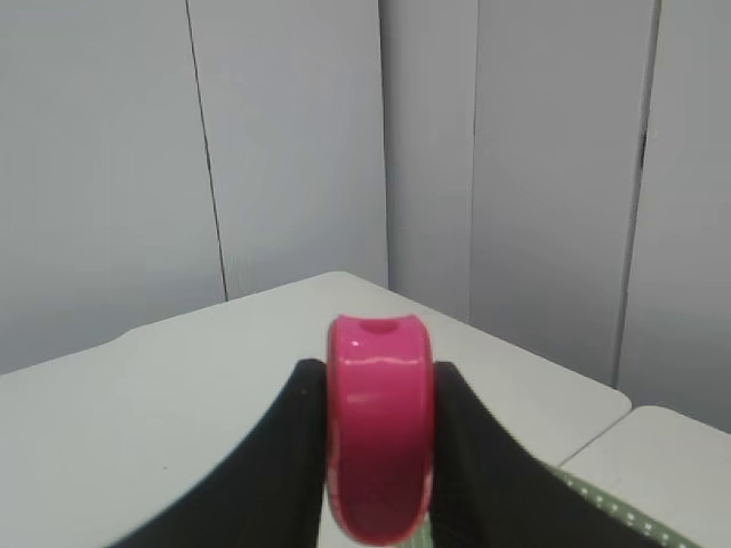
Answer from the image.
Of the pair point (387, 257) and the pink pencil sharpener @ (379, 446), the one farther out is point (387, 257).
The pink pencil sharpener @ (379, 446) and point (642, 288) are 802 mm apart.
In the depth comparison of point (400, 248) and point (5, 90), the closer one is point (5, 90).
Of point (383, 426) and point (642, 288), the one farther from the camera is point (642, 288).
